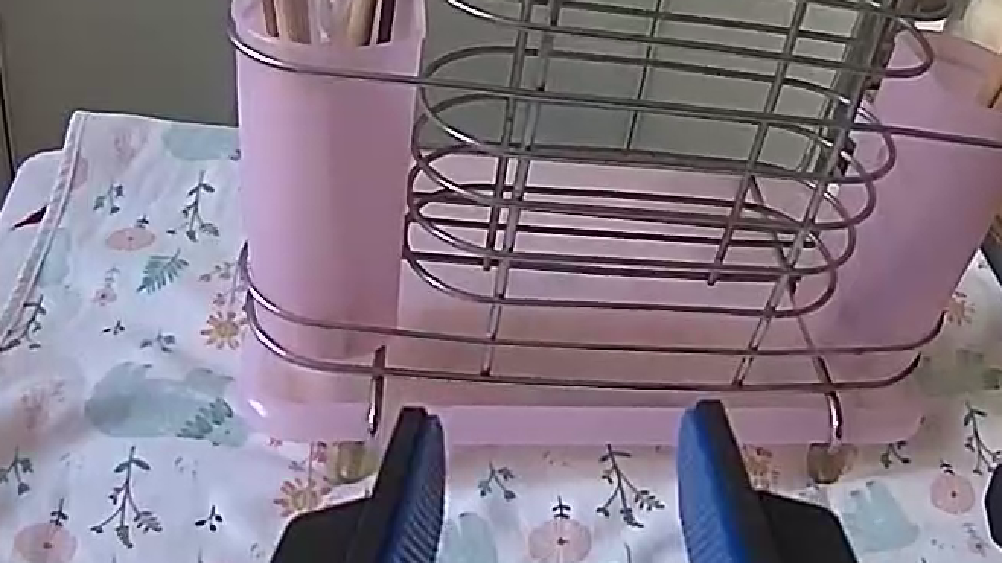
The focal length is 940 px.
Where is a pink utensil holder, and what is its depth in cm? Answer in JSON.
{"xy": [325, 113], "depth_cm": 25.9}
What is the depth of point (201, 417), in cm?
33.1
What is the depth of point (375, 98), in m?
0.26
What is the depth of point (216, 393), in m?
0.34
